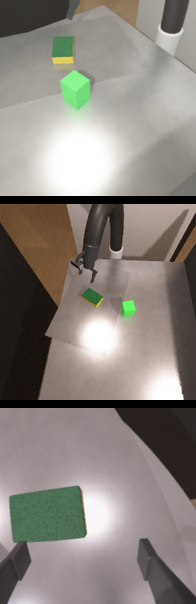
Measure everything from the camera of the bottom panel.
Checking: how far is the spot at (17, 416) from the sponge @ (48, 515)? Looks like 20.2 centimeters.
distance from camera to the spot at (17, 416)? Somewhere near 23.8 centimeters.
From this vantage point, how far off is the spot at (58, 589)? Its depth is about 21.9 centimeters.
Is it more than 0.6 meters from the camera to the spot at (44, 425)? nope
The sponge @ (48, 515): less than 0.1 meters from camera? nope
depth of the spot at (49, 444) The camera is 23.3 centimeters from the spot at (49, 444).
